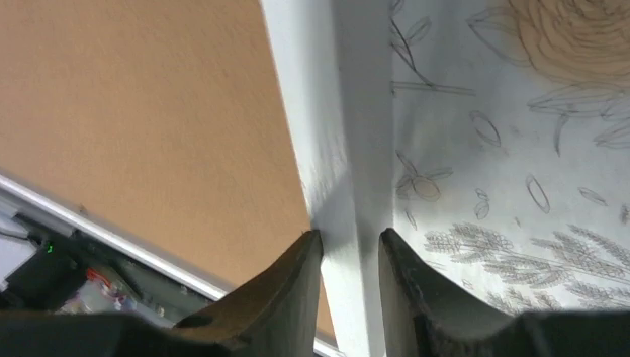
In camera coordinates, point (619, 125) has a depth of 9.0 cm.
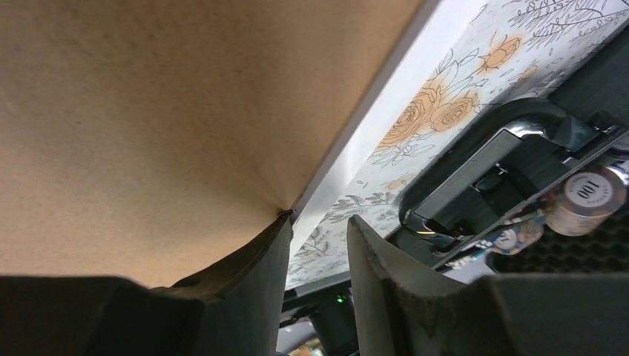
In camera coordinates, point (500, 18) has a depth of 13.6 cm.
